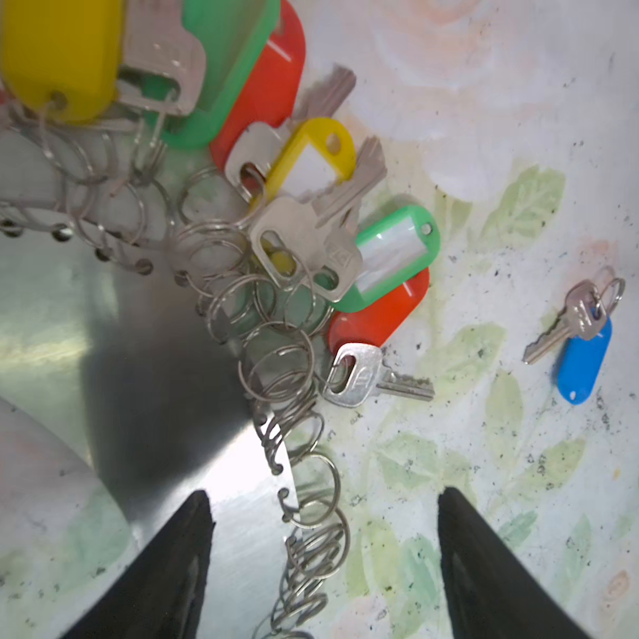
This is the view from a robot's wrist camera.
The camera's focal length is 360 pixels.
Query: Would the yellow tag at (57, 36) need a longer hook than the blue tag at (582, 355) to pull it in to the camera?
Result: No
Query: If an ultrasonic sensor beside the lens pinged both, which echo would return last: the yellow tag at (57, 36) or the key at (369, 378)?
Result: The key
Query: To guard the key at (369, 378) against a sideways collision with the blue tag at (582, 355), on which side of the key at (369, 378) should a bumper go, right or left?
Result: Right
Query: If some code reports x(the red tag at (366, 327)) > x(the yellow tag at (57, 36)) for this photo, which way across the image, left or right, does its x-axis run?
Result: Right
